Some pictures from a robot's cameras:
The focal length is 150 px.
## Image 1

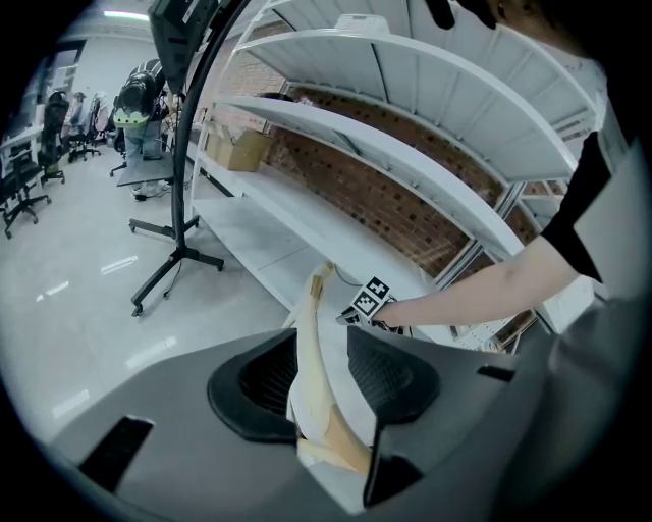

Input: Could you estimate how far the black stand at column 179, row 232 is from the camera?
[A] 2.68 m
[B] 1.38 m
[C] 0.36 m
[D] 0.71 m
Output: D
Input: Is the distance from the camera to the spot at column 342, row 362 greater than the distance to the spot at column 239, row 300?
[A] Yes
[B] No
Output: B
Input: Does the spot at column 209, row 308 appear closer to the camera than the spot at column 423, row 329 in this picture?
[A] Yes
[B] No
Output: B
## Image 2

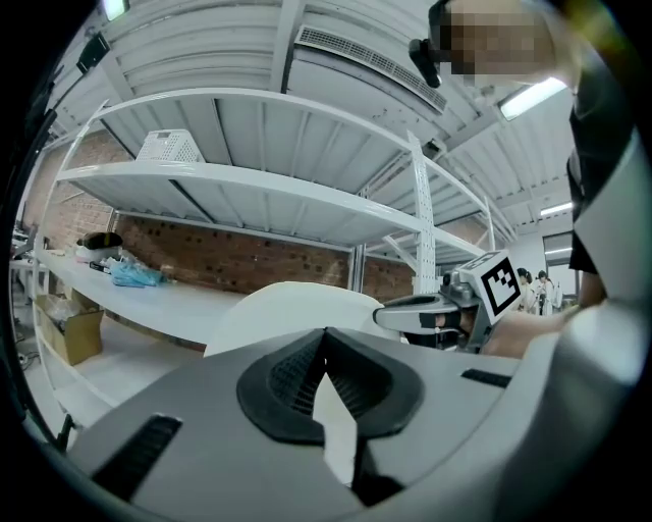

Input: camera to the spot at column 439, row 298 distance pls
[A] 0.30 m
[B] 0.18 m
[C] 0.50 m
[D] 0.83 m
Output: B
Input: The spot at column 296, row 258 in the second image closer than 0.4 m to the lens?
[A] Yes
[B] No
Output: B
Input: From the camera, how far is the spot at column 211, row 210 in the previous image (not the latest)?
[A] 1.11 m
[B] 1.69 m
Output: A
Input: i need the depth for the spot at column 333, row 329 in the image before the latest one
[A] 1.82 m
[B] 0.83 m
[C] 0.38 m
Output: B
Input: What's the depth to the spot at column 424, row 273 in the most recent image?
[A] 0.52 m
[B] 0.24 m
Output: A
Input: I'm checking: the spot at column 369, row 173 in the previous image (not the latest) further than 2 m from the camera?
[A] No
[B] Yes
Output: A
